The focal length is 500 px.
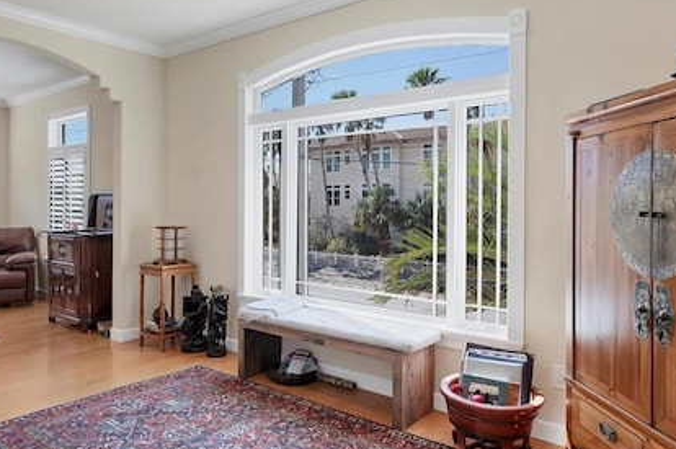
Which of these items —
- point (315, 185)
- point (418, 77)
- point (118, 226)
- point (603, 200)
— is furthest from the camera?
point (118, 226)

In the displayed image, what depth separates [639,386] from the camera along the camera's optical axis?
1.76m

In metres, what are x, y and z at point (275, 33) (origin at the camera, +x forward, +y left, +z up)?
(4.05, 0.50, 1.56)

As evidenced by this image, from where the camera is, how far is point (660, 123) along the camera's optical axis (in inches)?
64.0

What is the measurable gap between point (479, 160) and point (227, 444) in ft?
7.00

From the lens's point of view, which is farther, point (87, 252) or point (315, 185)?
point (87, 252)

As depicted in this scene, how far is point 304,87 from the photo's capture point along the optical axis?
4024 mm

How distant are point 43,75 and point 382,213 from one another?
16.3 feet

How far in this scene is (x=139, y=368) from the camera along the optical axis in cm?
409

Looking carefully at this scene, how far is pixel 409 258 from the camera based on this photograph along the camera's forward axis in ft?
11.5

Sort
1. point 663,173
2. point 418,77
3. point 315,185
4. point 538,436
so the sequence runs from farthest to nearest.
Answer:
point 315,185 → point 418,77 → point 538,436 → point 663,173

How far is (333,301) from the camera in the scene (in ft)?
12.9

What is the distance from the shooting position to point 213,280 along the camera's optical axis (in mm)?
4681

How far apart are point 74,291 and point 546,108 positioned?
486 cm

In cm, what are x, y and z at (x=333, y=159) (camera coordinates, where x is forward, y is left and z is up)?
(393, 2, 52)

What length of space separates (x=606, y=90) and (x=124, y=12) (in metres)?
3.57

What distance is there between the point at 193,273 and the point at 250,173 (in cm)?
117

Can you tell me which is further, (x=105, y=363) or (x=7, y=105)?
(x=7, y=105)

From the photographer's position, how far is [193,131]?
15.7 feet

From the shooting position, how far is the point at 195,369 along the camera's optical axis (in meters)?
4.02

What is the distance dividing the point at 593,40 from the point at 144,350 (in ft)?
13.8

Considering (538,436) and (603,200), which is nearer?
(603,200)

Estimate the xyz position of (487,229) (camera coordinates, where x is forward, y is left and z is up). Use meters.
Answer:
(3.04, -0.92, -0.03)
